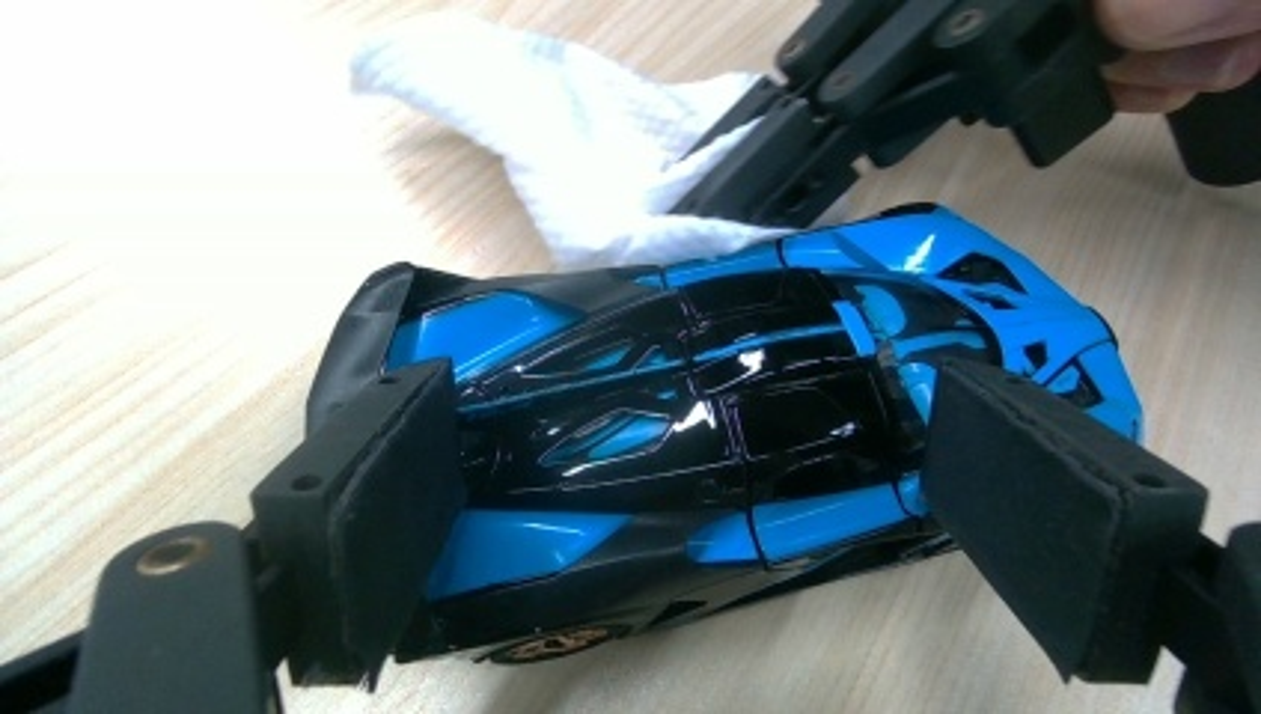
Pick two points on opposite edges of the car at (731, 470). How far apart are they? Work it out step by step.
True size ~ 6.2 cm
Edge pixels: (707, 259), (746, 602)
Size in the image = sqrt((746 - 707)**2 + (602 - 259)**2) = 345 px
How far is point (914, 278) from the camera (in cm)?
12.3
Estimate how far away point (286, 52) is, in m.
0.208
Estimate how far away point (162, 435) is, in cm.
13.3
